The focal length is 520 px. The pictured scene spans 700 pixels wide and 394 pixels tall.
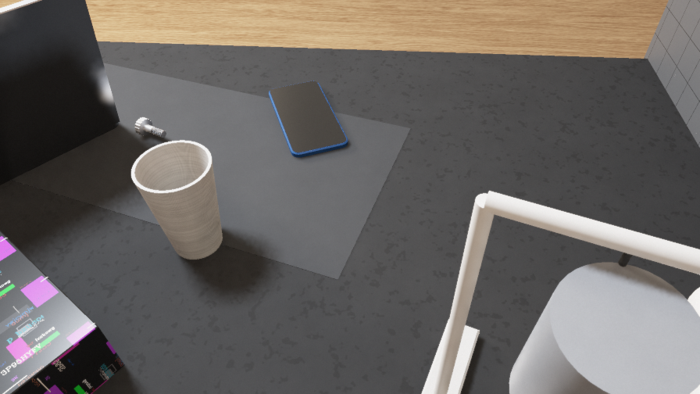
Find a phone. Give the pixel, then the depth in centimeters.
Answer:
[307, 119], 71.9 centimeters

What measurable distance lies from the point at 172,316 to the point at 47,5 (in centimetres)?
34.7

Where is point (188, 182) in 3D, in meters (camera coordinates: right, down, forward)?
(-0.173, -0.015, 0.555)

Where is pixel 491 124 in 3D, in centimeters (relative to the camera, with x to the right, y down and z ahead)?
(19.5, -10.0, 71.7)

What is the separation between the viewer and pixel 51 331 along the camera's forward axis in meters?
0.424

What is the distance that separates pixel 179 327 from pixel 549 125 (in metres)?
0.538

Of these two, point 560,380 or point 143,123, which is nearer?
point 560,380

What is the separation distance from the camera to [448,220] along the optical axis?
1.947ft

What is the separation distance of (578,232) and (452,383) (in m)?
0.246

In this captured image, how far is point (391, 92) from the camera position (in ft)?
2.546

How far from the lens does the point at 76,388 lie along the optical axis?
17.25 inches

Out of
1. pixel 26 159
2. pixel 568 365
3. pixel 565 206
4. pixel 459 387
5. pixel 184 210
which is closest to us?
pixel 568 365

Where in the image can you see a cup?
[186,204]

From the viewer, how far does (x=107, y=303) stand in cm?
52.3

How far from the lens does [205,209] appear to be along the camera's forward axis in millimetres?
513

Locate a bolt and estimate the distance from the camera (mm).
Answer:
[148,128], 699 mm

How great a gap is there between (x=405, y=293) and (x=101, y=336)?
281 mm

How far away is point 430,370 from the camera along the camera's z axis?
455mm

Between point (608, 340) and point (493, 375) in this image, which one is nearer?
point (608, 340)

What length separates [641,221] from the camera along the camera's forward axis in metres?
0.586
